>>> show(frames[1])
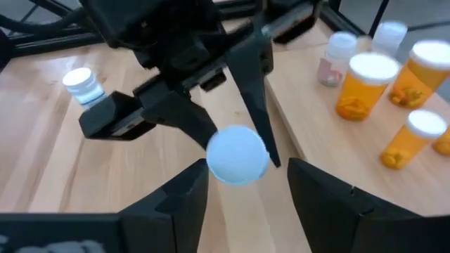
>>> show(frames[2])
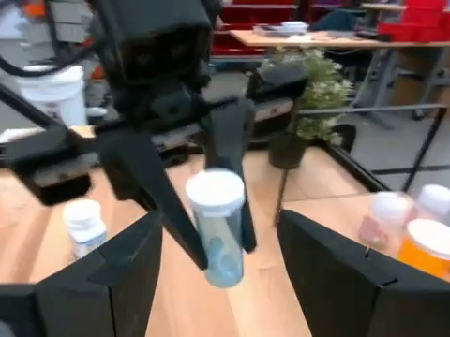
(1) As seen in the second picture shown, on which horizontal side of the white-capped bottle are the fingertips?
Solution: right
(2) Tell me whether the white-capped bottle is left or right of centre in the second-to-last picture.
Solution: right
